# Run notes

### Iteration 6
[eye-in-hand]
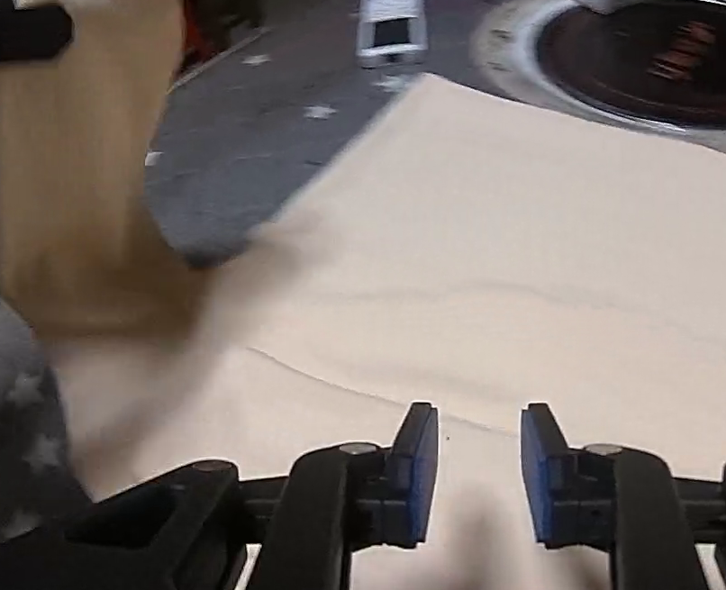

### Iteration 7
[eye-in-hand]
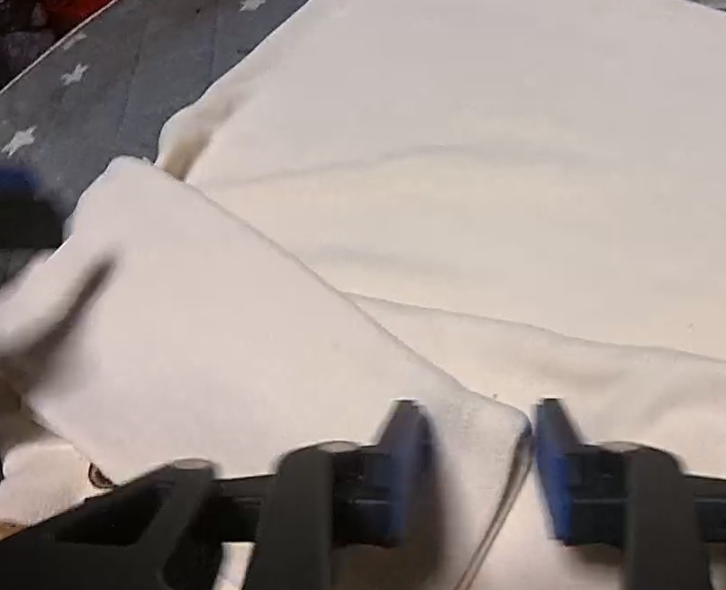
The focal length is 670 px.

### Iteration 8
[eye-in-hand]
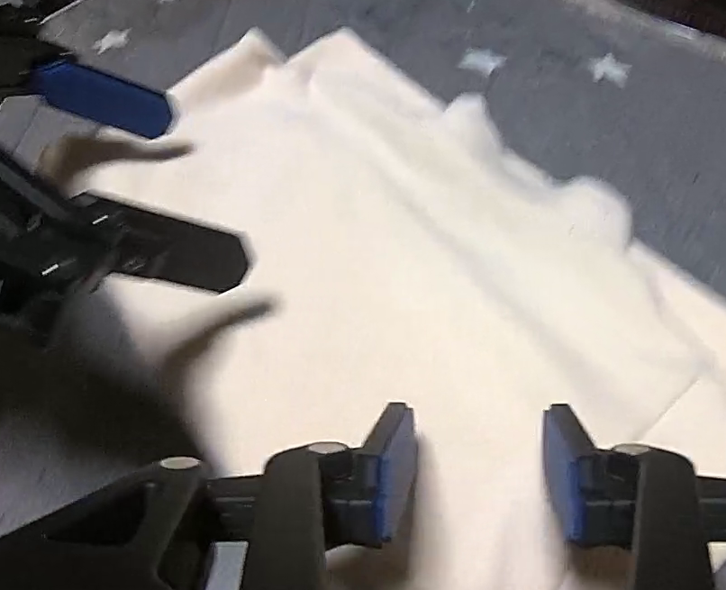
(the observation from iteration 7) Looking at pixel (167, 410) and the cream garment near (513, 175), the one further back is the cream garment near (513, 175).
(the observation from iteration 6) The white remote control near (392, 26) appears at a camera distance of 0.499 metres.

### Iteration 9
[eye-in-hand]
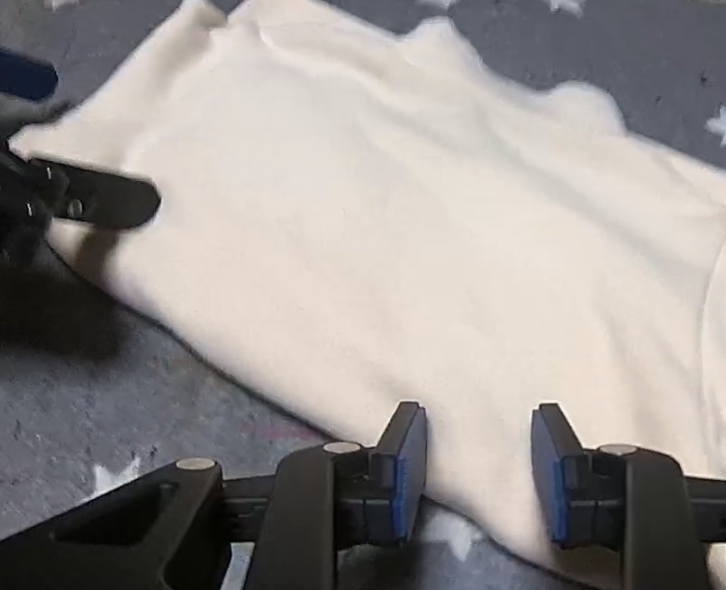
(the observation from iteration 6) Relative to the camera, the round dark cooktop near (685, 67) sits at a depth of 0.424 metres.
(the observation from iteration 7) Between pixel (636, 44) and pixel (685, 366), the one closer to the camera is pixel (685, 366).
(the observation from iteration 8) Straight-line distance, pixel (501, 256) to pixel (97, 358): 0.152 metres.
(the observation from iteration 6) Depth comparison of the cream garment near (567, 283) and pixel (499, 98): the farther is pixel (499, 98).
